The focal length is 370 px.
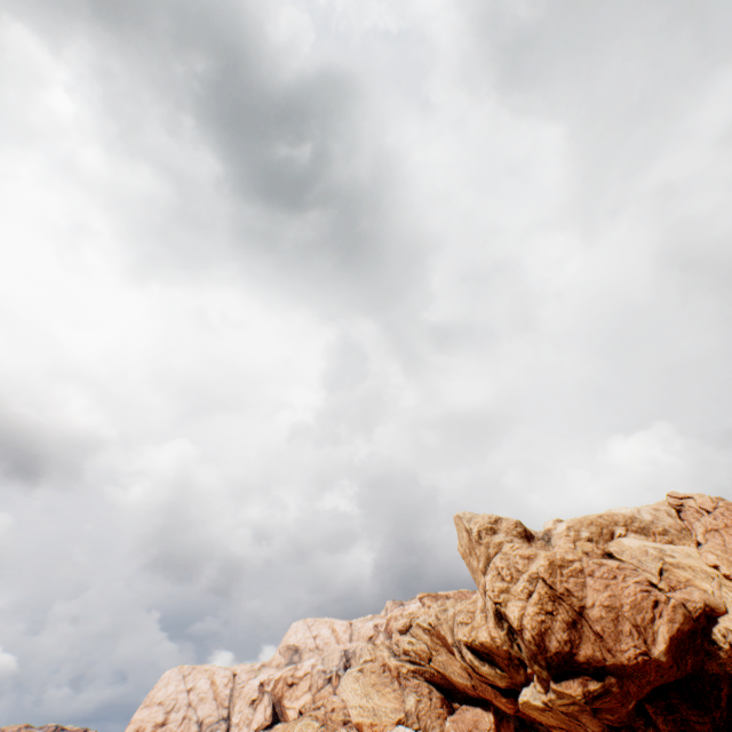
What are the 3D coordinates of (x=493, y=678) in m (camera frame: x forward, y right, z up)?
(63.00, 21.95, -53.85)

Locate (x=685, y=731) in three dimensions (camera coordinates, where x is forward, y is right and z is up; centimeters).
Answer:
(4216, 3682, -4209)

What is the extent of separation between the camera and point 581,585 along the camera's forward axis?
46.2 m

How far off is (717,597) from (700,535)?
9699mm

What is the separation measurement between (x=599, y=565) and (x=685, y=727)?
58.0 feet

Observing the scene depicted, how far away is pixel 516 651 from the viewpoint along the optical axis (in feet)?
162

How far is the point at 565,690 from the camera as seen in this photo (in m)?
43.1

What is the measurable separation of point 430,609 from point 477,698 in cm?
1771

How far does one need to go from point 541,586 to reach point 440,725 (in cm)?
5096

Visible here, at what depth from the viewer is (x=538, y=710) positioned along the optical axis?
5919 centimetres

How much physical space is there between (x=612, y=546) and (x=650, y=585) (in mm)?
8427

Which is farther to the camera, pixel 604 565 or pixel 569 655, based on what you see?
pixel 604 565

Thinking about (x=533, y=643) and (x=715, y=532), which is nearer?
(x=533, y=643)

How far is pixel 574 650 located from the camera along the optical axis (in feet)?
142

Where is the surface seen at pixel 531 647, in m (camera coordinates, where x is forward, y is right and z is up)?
(45.41, 20.50, -34.98)

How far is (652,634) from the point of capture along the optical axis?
41.1 metres

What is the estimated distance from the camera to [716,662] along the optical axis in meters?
42.4

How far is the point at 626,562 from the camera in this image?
49.9 meters

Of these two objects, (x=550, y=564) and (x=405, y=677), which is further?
(x=405, y=677)

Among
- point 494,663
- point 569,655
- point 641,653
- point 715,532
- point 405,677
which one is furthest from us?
point 405,677

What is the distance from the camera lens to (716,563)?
47.9 metres

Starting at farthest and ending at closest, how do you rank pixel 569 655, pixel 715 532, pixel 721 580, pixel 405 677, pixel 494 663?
pixel 405 677
pixel 494 663
pixel 715 532
pixel 721 580
pixel 569 655

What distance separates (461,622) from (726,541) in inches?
1717
